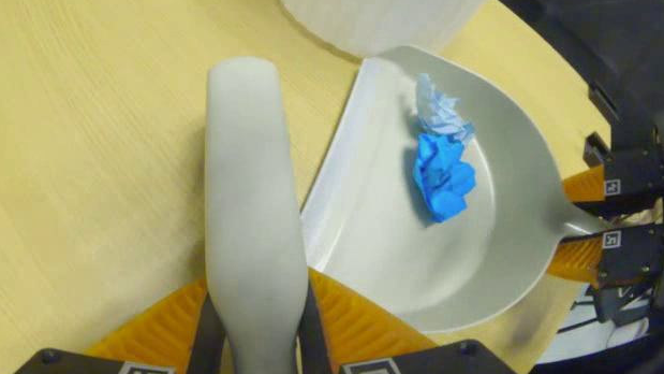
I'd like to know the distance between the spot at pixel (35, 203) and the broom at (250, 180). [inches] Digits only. 6.2
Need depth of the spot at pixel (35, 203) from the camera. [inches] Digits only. 6.1
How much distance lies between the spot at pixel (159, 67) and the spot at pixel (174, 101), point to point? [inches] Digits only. 1.5
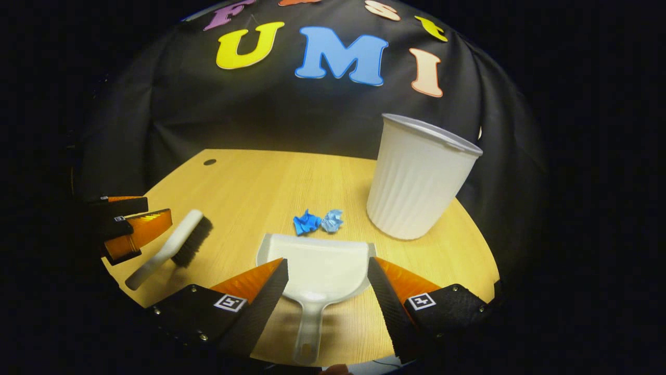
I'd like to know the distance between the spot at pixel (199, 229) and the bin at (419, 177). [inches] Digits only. 14.1
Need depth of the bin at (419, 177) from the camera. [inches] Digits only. 7.9
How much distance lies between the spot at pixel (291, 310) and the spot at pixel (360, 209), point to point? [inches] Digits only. 10.2
